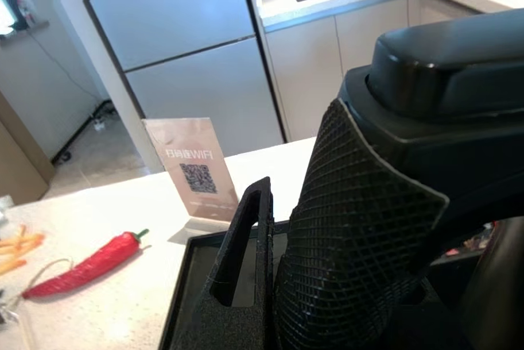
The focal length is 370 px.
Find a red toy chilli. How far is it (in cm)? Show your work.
Position in the image: (120, 249)
Opposite edges: (40, 297), (140, 237)
Apparent size = sqrt((140 - 40)**2 + (297 - 237)**2) = 117 px
True size ~ 14.4 cm
Distance = focal length * true size / apparent size = 370 * 14.4 / 117 = 45.5 cm
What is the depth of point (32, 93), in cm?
298.1
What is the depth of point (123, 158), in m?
2.799
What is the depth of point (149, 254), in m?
0.503
